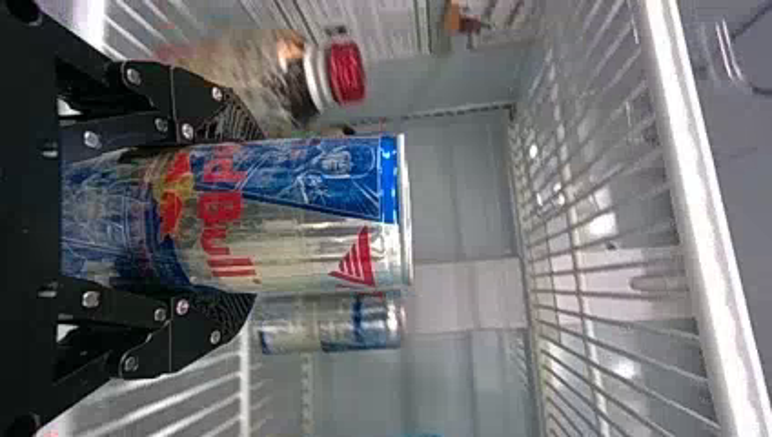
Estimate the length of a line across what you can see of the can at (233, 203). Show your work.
Real size ≈ 4.8 cm
Endpoints: (231, 144), (238, 291)
Size in pixels = √((238 - 231)² + (291 - 144)²) = 147 px
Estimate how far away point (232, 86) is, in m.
0.23
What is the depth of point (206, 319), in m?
0.14
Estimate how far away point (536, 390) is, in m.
0.47
